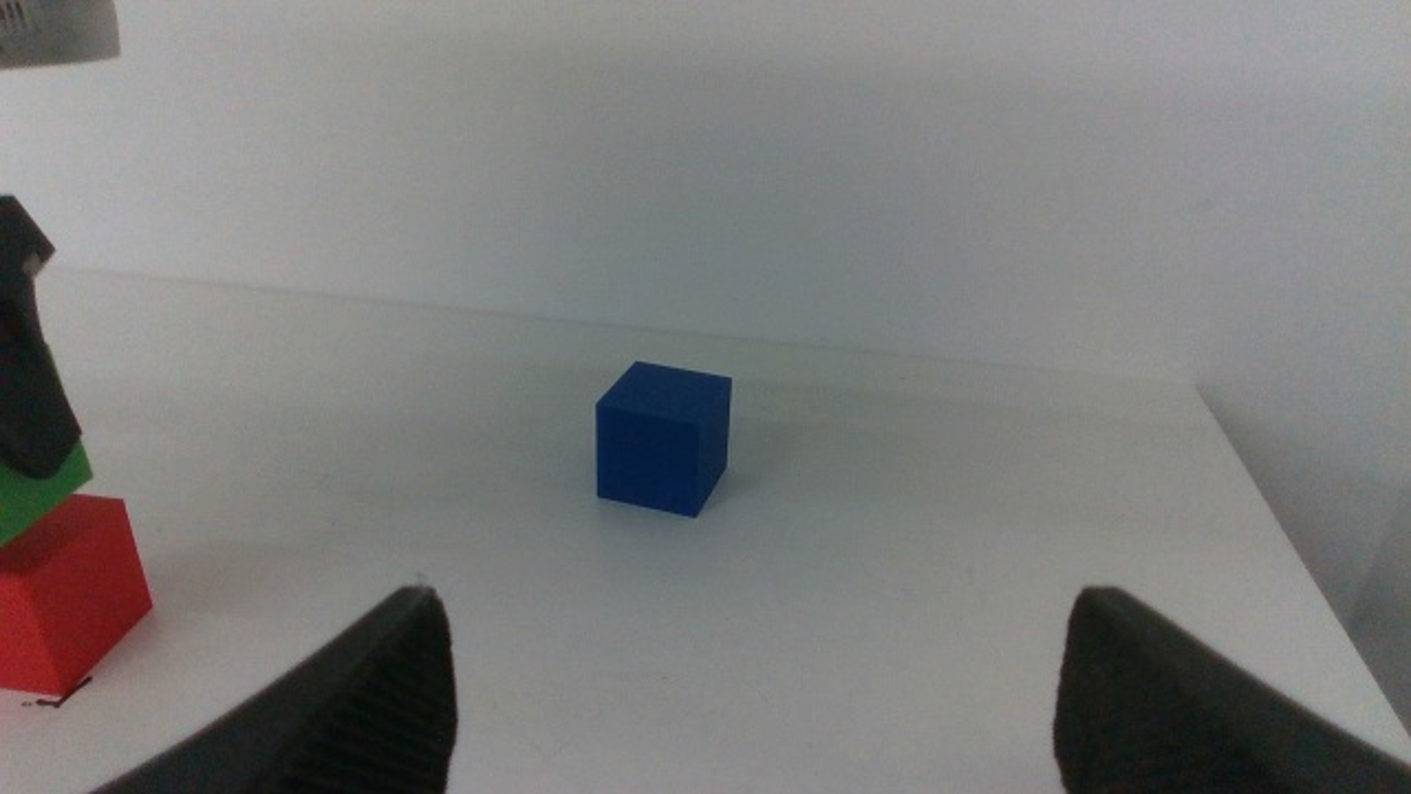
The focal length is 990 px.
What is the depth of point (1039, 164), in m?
0.571
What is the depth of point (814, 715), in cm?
35.3
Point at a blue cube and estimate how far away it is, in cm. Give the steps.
Location: (660, 437)
Edges: (649, 508), (672, 367)
Size in pixels = sqrt((672 - 649)^2 + (508 - 367)^2) = 143 px
True size ≈ 6.9 cm
Distance from the camera = focal length * true size / size in pixels = 990 * 6.9 / 143 = 47.8 cm
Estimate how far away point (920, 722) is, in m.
0.351
